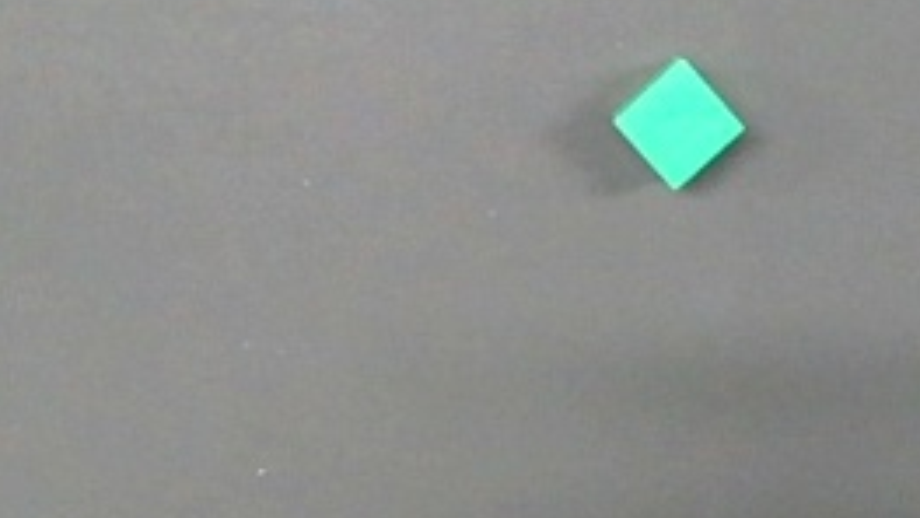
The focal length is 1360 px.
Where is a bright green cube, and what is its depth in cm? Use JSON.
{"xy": [680, 127], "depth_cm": 53.3}
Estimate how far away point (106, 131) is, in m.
0.544
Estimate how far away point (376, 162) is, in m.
0.547
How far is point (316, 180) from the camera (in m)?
0.549
